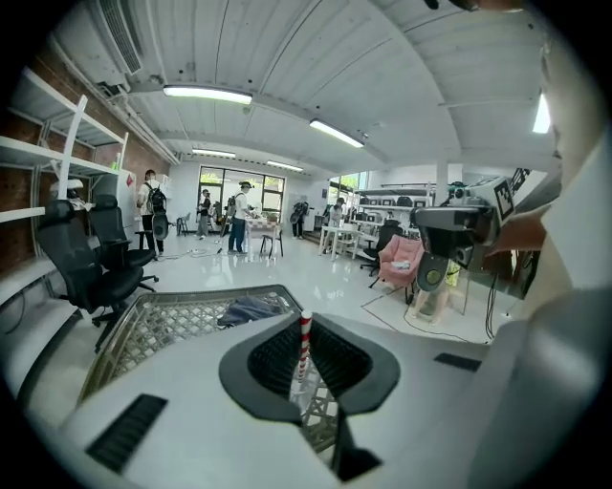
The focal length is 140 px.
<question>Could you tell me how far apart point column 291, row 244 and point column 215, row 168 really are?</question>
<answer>13.9 feet</answer>
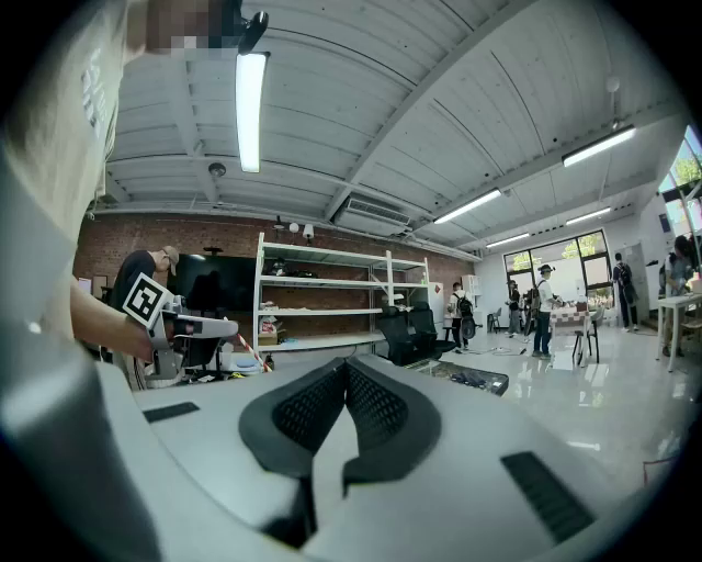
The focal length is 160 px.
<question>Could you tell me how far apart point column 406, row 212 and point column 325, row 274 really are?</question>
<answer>6.7 feet</answer>
